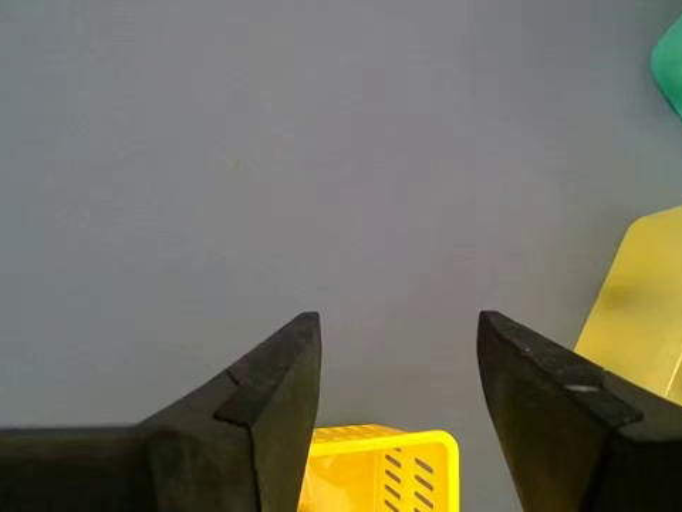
Question: How far across, left or right, is the yellow slotted basket near [377, 467] from the jaws (m)?
Answer: left by 0.003 metres

Question: vertical offset of the yellow slotted basket near [377, 467] from the tool axis in the gripper's own frame (m)?
Answer: down by 0.119 metres

